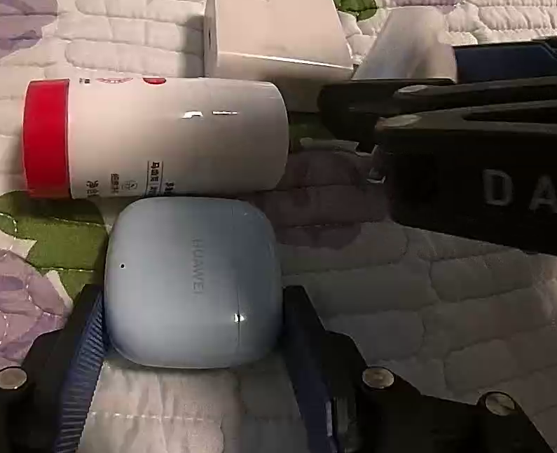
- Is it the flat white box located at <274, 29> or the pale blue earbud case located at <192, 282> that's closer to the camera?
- Looks like the pale blue earbud case.
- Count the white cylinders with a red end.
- There is one white cylinder with a red end.
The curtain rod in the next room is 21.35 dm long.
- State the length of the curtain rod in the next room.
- 21.35 dm
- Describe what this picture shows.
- A pale blue HUAWEI case sits between dark gripper fingers on a quilted floral cover, with a red-ended white container, a white box and a black object with white lettering nearby.
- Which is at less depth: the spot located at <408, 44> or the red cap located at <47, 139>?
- The closer one is the red cap.
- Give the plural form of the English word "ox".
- The plural of "ox" is "oxen".
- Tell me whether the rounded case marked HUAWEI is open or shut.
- The case is shut.
